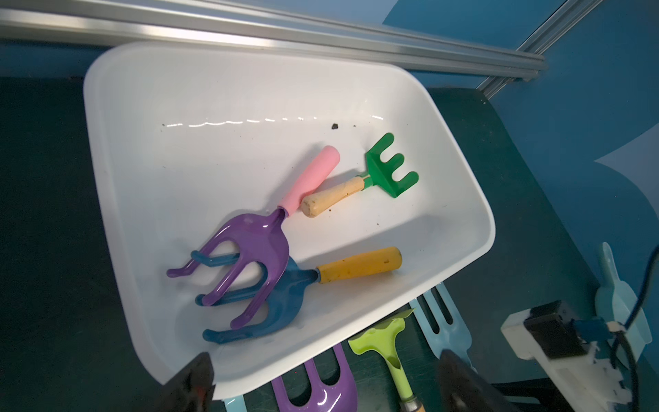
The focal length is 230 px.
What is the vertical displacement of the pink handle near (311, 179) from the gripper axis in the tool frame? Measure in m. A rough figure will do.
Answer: 0.01 up
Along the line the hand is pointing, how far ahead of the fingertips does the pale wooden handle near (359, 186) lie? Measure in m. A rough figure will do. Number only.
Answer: 0.20
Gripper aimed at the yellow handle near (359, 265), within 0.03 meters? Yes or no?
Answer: No
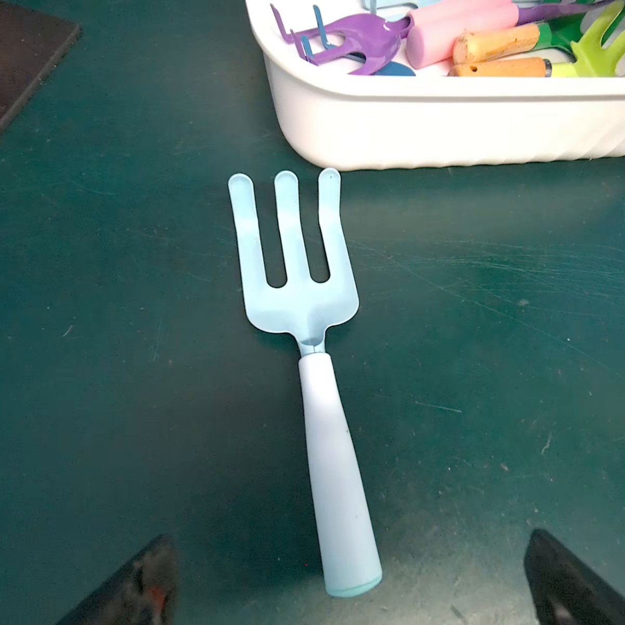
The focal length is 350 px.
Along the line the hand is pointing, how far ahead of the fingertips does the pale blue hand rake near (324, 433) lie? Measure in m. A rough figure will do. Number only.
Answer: 0.06
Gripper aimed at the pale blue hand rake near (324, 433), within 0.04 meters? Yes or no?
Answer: Yes
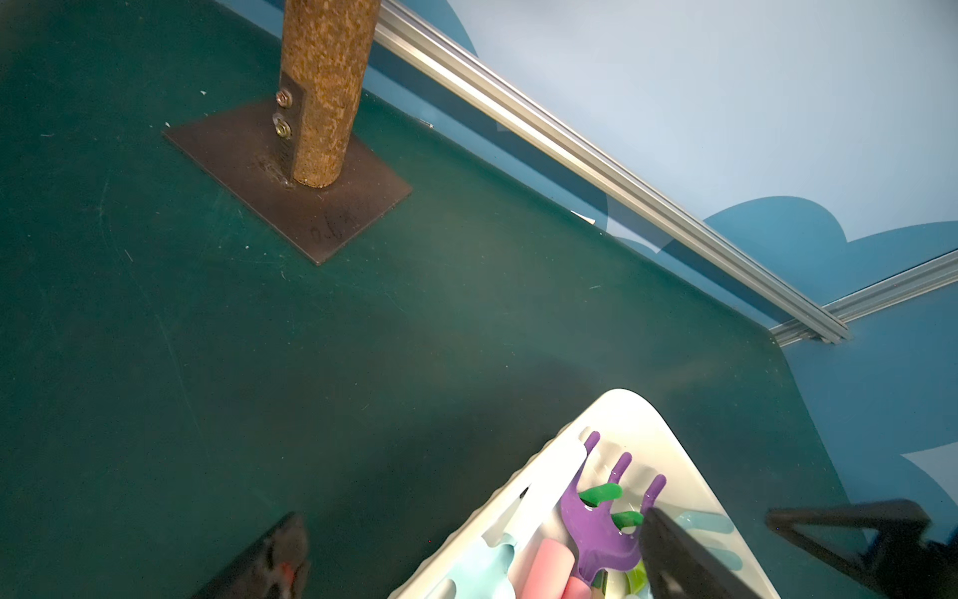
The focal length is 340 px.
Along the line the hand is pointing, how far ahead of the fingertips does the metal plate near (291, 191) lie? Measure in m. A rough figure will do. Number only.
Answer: 0.22
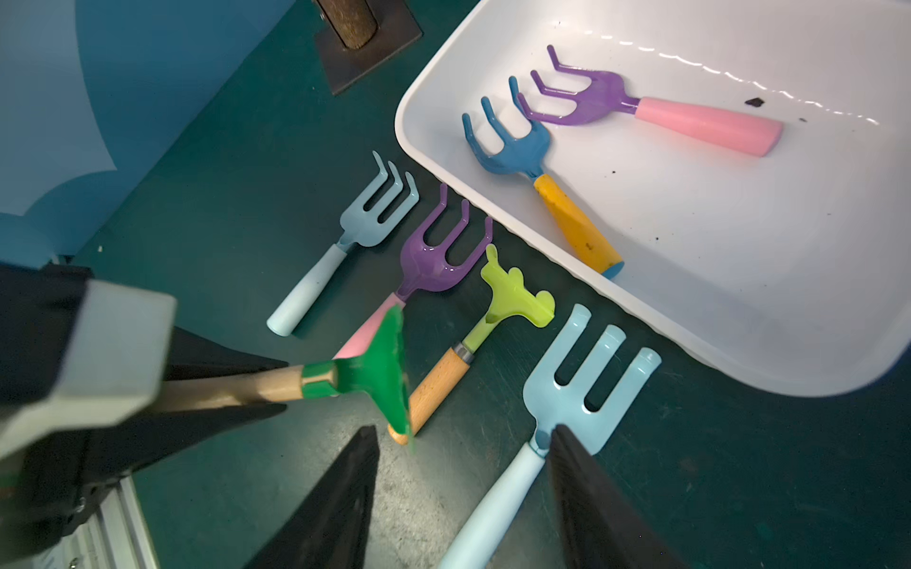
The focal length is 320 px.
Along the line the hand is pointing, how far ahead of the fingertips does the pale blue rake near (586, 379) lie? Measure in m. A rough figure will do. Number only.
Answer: 0.13
